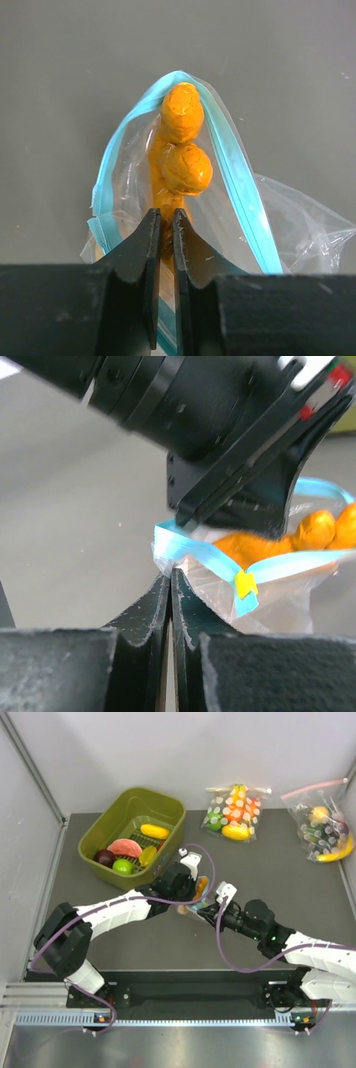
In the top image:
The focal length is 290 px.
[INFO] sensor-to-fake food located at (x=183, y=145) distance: 13.3 centimeters
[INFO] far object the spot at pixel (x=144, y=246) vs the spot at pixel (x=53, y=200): the spot at pixel (x=53, y=200)
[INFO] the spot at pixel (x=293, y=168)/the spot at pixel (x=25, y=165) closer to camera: the spot at pixel (x=25, y=165)
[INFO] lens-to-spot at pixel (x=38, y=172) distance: 22.4 centimeters
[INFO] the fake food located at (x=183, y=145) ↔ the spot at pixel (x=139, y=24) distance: 16.0 centimeters
